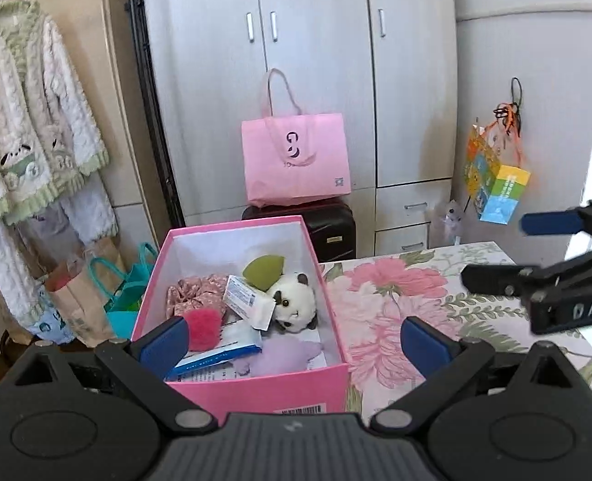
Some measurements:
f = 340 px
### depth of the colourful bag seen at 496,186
Estimated at 81.9 cm.

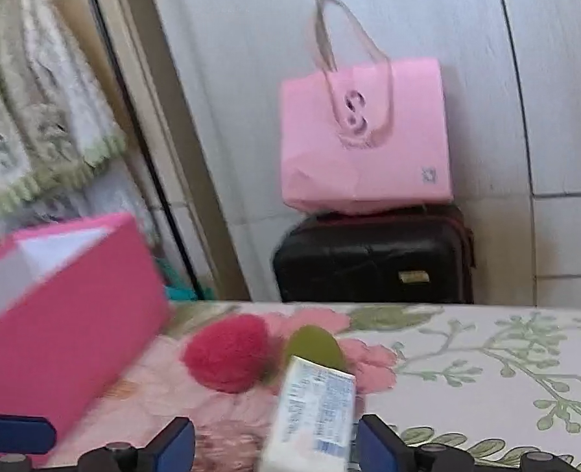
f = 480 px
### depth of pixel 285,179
Estimated at 91.1 cm.

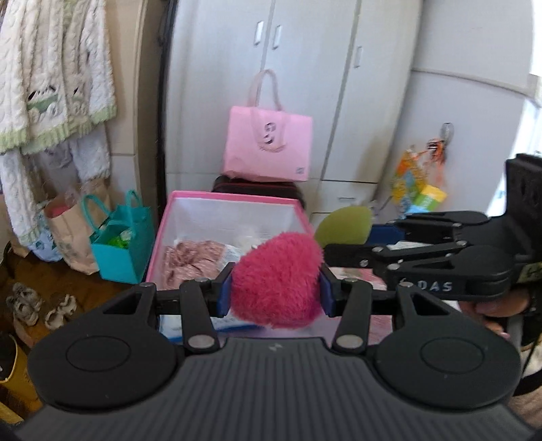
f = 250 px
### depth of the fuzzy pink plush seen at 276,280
Estimated at 12.2 cm.

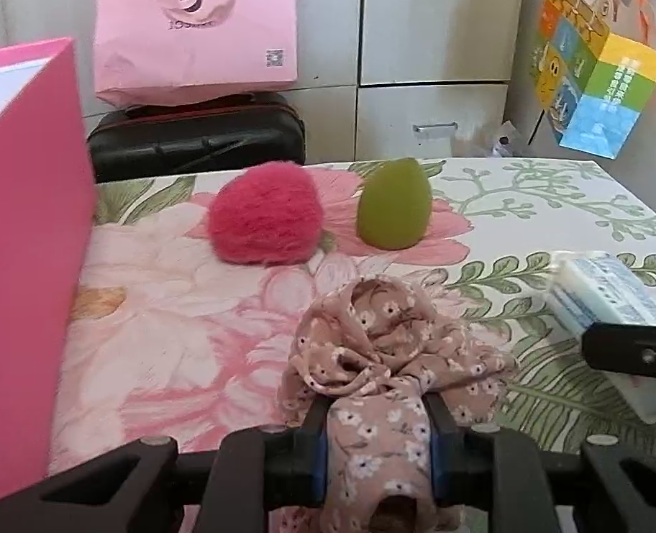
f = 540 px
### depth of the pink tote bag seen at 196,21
Estimated at 73.6 cm.

